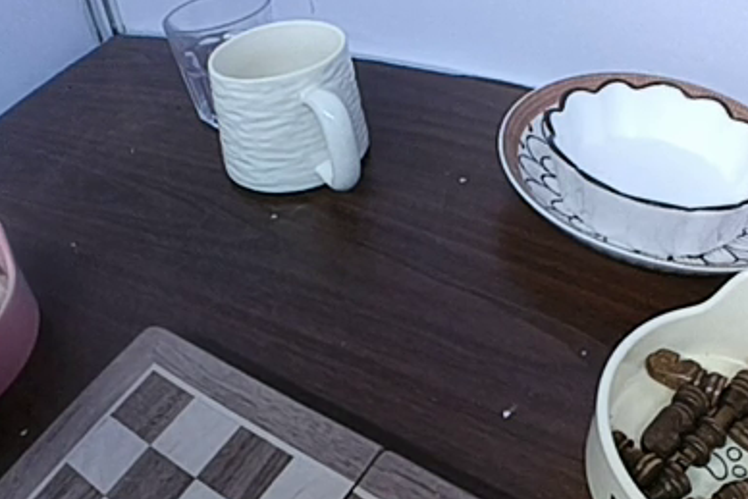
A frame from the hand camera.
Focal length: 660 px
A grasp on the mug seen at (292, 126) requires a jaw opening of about 8.9 cm.
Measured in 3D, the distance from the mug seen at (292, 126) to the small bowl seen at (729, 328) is 27.1 cm.
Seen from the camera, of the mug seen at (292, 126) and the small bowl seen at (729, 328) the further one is the mug.
